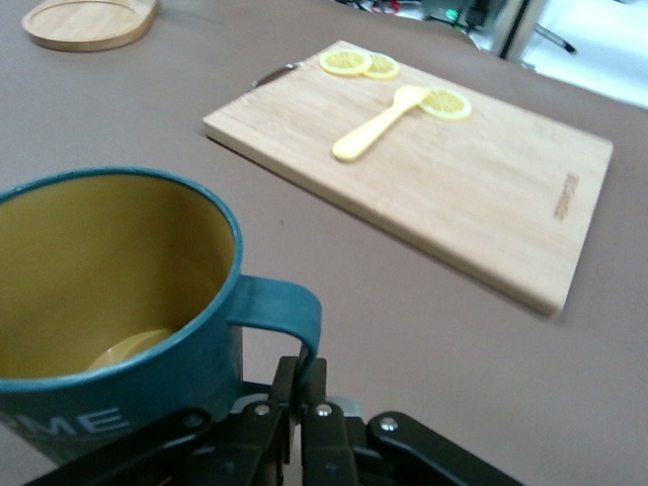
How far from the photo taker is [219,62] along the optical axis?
46.3cm

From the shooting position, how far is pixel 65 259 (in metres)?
0.14

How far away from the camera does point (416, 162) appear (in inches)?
13.47

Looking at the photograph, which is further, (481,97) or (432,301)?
(481,97)

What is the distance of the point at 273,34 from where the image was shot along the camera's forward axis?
0.52m

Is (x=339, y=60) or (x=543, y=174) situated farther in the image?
(x=339, y=60)

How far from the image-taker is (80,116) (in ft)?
1.22

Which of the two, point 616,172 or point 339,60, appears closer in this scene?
point 616,172

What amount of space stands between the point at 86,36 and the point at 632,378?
0.61 meters

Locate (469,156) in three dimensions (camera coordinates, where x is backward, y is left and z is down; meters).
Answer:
(-0.355, -0.129, -0.082)

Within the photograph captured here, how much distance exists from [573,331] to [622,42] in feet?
2.02

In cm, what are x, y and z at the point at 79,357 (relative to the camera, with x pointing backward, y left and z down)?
(-15.7, 10.0, 4.5)

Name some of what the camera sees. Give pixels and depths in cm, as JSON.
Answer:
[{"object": "rectangular wooden cutting board", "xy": [425, 152], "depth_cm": 35.2}, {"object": "dark teal cup", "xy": [111, 304], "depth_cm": 16.2}]

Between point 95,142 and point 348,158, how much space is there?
0.748ft

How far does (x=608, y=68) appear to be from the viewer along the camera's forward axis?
0.56m

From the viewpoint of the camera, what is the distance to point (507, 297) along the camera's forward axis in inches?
10.91

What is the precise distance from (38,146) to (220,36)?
0.902 ft

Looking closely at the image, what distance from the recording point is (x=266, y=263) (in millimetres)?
279
